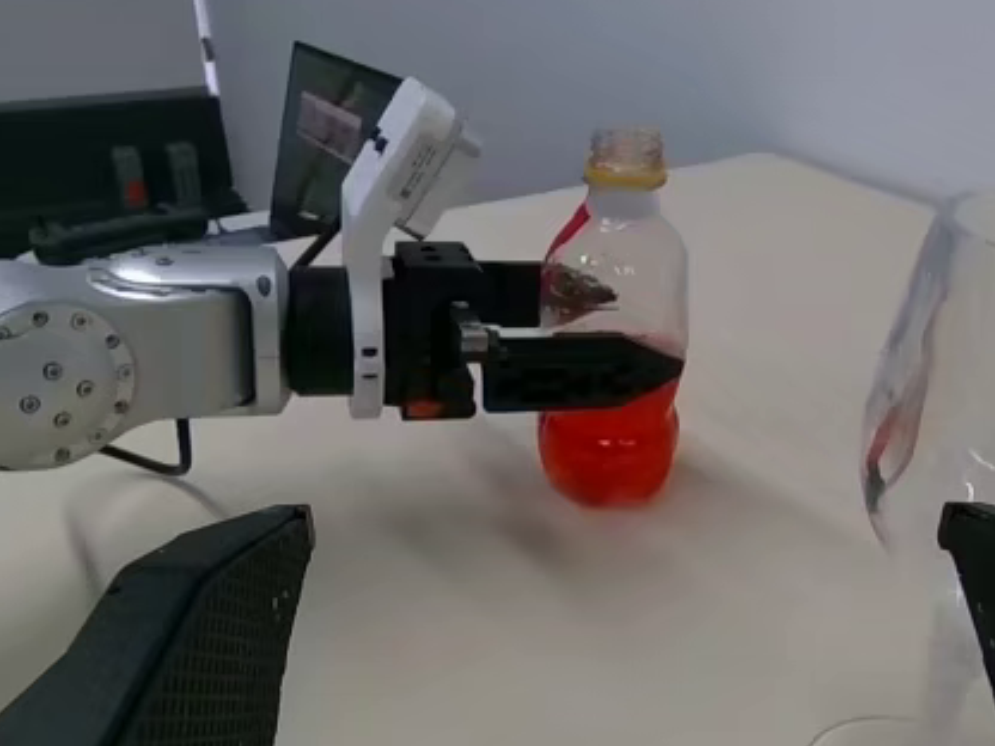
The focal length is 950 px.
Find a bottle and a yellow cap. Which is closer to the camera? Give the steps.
Bottle: at (606, 457), depth ≈ 40.5 cm
Yellow cap: at (627, 156), depth ≈ 36.0 cm
Comparison: 36.0 < 40.5
Answer: yellow cap
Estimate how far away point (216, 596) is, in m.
0.074
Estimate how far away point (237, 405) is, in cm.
35.0
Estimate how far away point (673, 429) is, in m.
0.419
